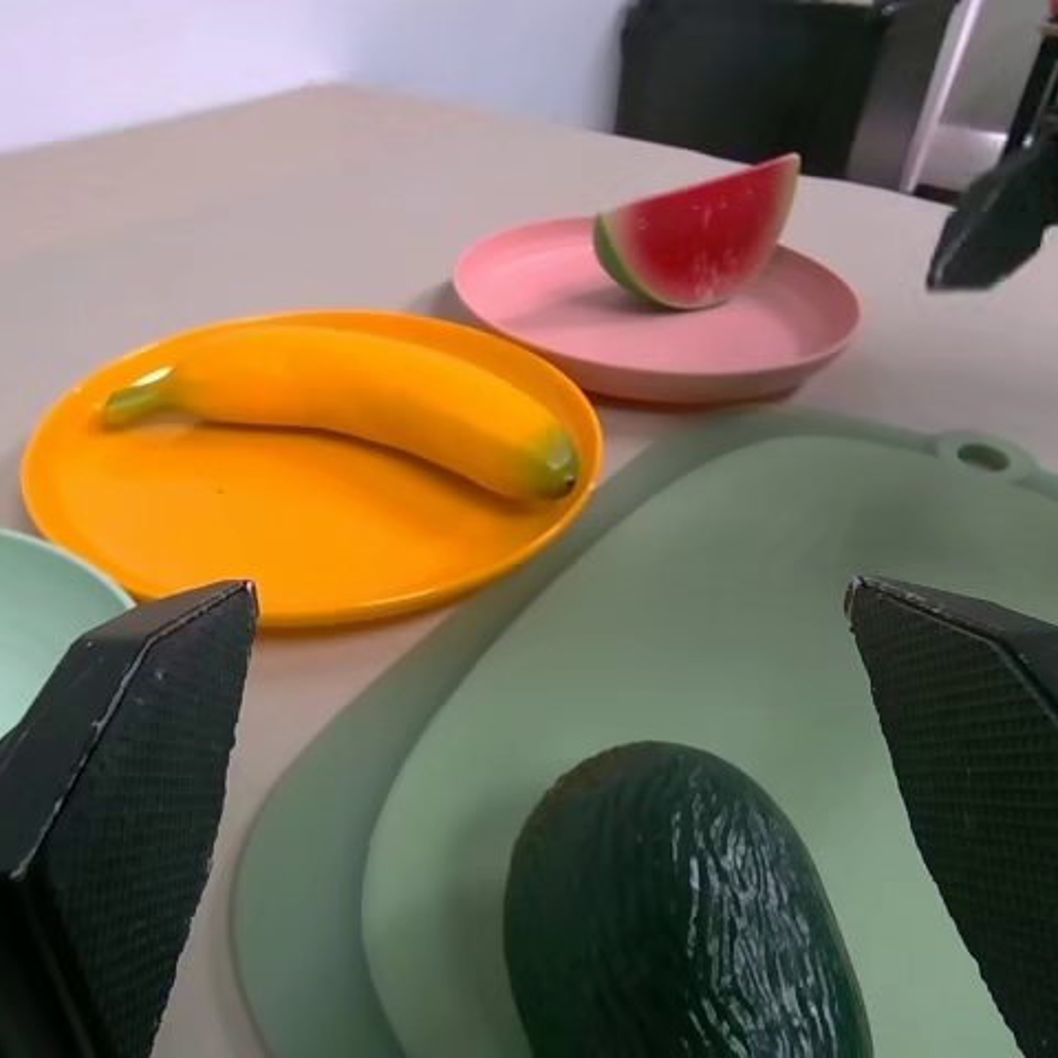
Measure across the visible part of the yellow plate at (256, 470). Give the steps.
Physical size ≈ 17.9 cm
Edge pixels: (23, 470), (598, 470)
Size in pixels = 598 - 23 = 575 px
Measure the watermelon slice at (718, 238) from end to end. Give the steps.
Physical size ≈ 8.9 cm
Edge pixels: (608, 274), (785, 218)
Size in pixels = √((785 - 608)² + (274 - 218)²) = 186 px
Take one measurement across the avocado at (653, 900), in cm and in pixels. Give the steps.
Physical size ≈ 5.1 cm
Edge pixels: (505, 900), (827, 900)
Size in pixels = 827 - 505 = 322 px
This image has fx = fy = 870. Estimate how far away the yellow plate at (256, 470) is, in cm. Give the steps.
Depth = focal length × physical size / size in pixels = 870 × 17.9 / 575 = 27.1 cm
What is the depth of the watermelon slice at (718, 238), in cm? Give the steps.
Depth = focal length × physical size / size in pixels = 870 × 8.9 / 186 = 41.6 cm
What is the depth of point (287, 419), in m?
0.31
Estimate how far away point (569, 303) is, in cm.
41.0
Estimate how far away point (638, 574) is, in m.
0.25
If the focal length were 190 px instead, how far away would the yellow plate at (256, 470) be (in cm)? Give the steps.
Depth = focal length × physical size / size in pixels = 190 × 17.9 / 575 = 5.9 cm
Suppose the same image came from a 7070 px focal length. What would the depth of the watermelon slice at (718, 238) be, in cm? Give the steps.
Depth = focal length × physical size / size in pixels = 7070 × 8.9 / 186 = 338.3 cm
